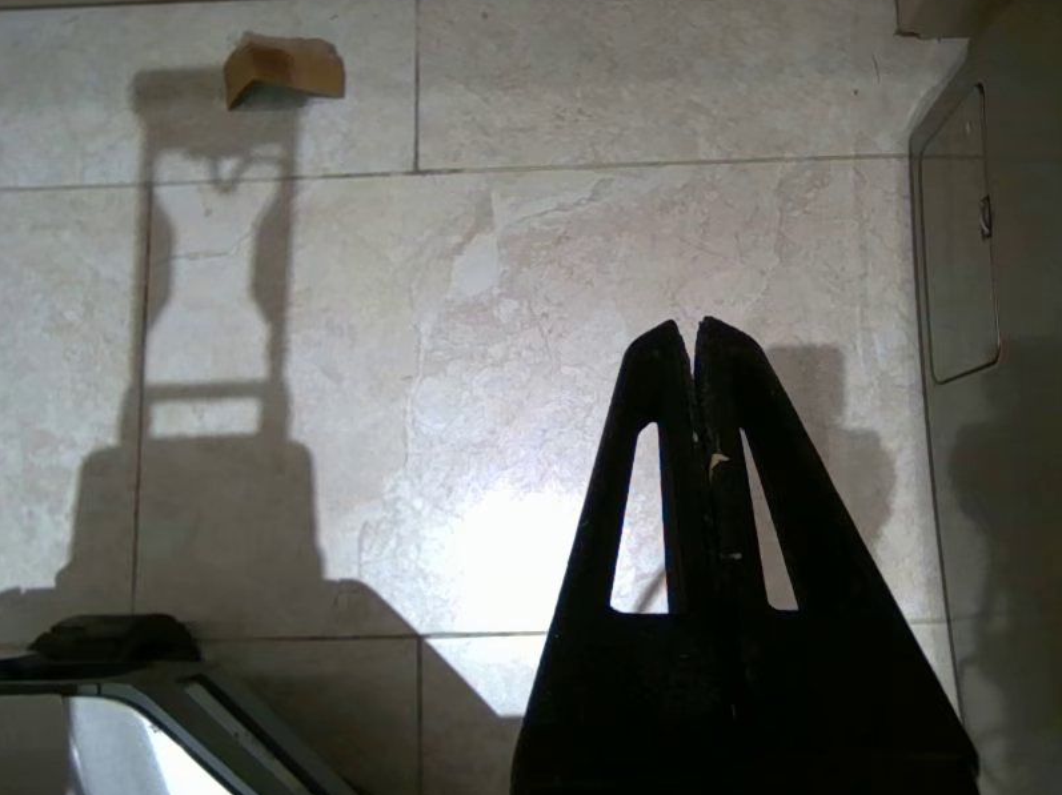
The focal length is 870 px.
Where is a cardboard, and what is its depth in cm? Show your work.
Location: (292, 65)
Endpoints: (224, 73), (339, 60)
Span in the image = √((339 - 224)² + (73 - 60)²) = 116 px
True span ≈ 8.1 cm
Depth = focal length · true span / span in the image = 870 · 8.1 / 116 = 60.8 cm
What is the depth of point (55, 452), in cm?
61.3
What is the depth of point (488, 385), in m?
0.613
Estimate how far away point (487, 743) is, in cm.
58.4
